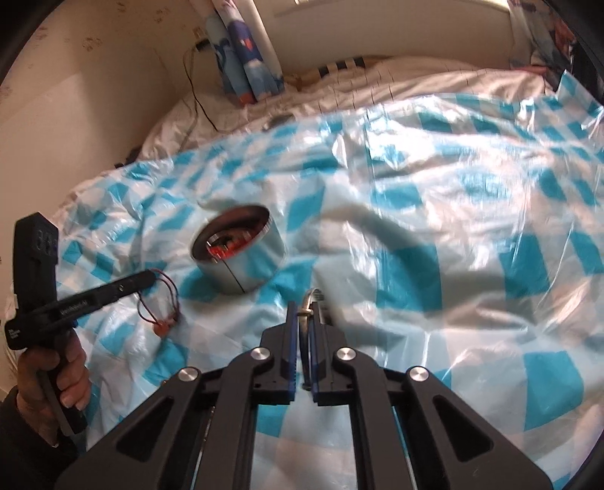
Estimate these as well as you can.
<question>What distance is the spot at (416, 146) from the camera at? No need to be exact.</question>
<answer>around 30 centimeters</answer>
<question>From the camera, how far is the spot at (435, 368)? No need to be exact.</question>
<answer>around 12 centimeters</answer>
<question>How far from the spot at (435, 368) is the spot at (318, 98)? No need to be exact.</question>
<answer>around 75 centimeters</answer>
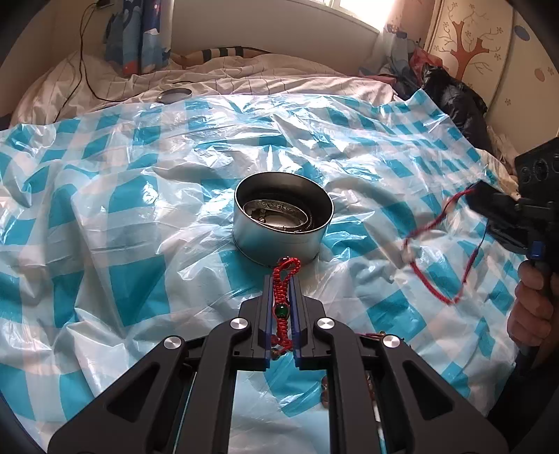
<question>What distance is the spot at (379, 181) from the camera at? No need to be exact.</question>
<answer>around 32 centimeters</answer>
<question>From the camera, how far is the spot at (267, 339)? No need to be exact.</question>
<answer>around 7 centimeters</answer>
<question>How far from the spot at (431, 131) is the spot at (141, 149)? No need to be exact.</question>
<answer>around 93 centimeters</answer>
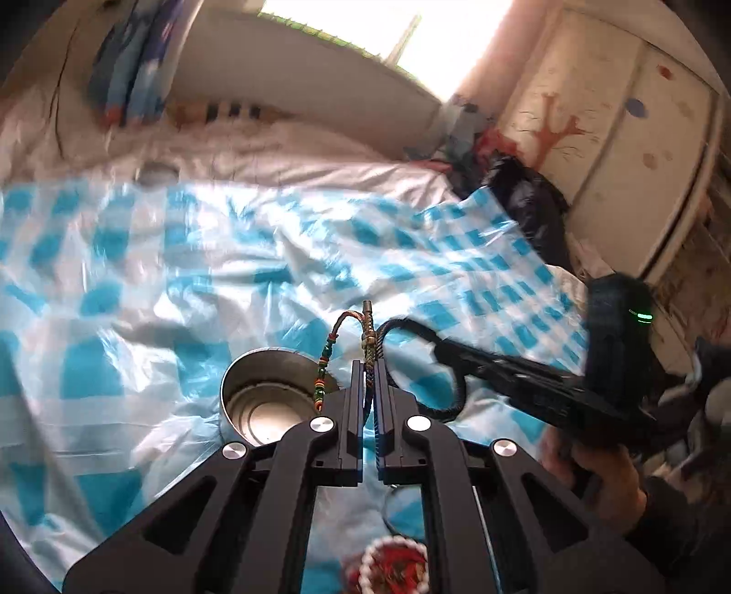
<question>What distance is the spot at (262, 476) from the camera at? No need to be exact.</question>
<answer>around 6 centimeters</answer>
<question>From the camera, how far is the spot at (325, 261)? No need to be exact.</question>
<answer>around 41 centimeters</answer>
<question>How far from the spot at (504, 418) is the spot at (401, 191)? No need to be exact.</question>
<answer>around 67 centimeters</answer>
